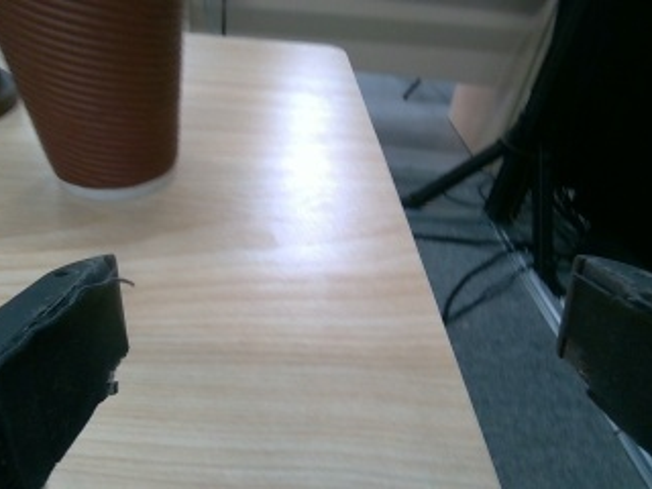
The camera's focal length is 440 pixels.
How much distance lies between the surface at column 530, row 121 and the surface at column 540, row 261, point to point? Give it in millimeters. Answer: 395 mm.
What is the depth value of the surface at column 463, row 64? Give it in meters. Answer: 1.500 m.
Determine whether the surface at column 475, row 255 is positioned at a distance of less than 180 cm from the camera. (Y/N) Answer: Y.
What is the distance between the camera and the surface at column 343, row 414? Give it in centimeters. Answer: 13.9 cm.
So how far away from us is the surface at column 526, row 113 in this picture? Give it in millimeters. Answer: 1277 mm.
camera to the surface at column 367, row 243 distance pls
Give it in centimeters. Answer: 21.1 cm.
